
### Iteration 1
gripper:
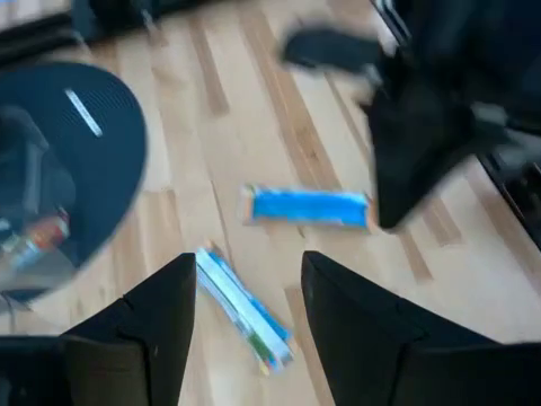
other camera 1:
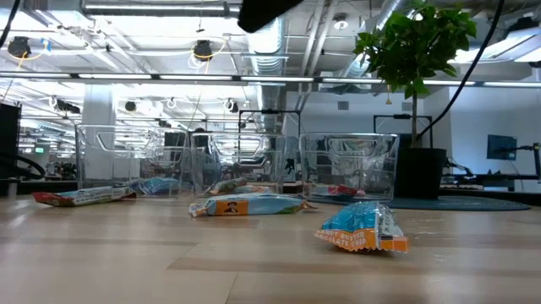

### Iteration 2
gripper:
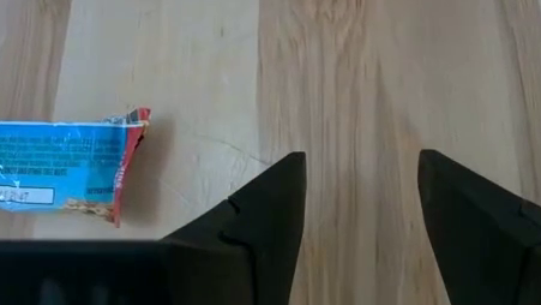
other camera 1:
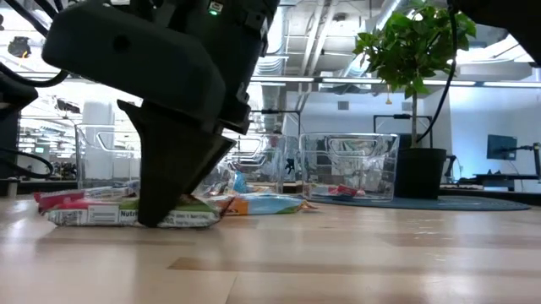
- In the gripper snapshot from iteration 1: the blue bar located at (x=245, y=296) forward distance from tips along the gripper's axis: 194 millimeters
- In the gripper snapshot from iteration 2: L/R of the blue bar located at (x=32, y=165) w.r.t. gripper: Left
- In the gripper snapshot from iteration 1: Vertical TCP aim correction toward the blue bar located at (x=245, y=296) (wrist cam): Down
